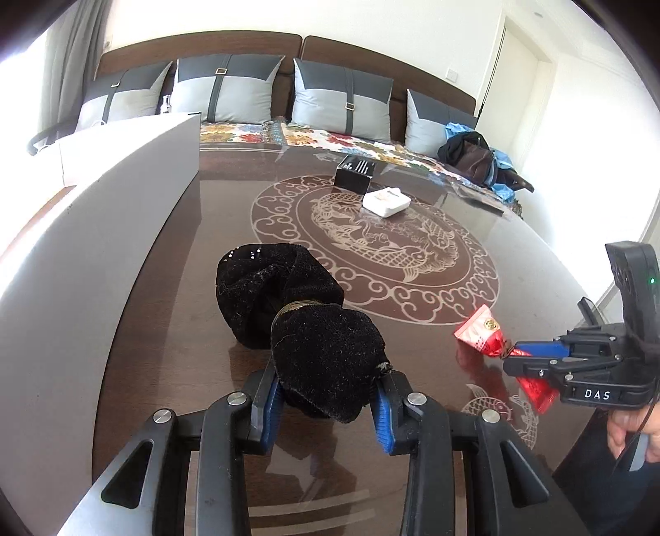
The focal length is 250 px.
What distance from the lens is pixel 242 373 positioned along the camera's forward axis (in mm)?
148

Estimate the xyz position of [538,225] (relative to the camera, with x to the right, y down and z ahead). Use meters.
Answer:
(1.769, -0.497, 1.488)

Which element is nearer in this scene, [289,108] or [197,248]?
[197,248]

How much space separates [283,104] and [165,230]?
1.24m

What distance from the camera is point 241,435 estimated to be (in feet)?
0.21

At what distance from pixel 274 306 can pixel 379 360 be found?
0.05 metres

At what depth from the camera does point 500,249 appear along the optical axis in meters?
0.39

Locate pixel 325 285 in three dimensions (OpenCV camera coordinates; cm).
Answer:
(0.1, 0.0, 11.4)

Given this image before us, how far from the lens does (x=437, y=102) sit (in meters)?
1.18

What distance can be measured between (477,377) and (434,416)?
15.4 centimetres

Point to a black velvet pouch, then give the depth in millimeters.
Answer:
(326, 354), 90 millimeters

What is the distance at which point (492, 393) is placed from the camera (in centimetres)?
17.0

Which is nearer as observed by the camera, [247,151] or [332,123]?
[247,151]

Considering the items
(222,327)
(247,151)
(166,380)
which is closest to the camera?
(166,380)

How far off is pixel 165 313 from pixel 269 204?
7.65 inches

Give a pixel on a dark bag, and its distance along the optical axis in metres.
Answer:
[474, 161], 1.101 metres

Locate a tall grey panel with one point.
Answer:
(103, 248)

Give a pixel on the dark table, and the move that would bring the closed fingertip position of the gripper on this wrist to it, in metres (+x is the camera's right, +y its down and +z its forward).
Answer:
(198,312), offset (-0.092, -0.015, 0.041)

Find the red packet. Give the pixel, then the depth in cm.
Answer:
(479, 330), 16.9 cm

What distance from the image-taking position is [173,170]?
23.4cm

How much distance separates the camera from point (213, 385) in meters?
0.14

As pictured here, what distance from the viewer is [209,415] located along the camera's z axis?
0.218 feet
